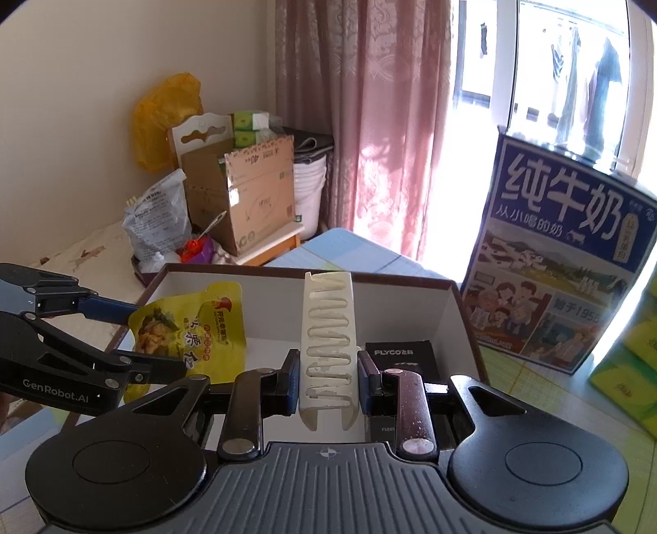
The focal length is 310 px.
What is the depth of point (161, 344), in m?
0.182
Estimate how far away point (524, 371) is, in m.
0.349
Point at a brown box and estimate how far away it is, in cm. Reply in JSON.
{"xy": [251, 186], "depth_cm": 108.1}
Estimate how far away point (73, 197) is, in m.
1.070
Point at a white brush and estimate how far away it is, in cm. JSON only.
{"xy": [327, 375], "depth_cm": 12.0}
